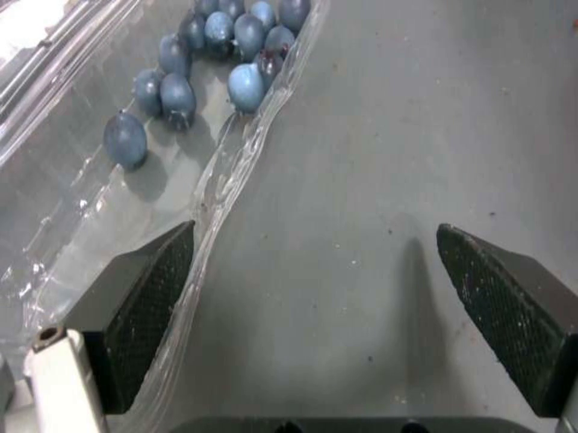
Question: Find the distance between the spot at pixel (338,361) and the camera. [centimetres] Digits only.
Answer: 11.1

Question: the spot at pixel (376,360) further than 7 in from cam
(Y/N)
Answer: N

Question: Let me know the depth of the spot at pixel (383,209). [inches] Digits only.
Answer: 5.5

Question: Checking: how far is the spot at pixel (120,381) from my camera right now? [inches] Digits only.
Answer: 2.8

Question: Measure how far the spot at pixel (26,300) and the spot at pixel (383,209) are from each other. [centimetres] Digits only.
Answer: 16.0

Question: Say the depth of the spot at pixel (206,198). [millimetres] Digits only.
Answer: 143

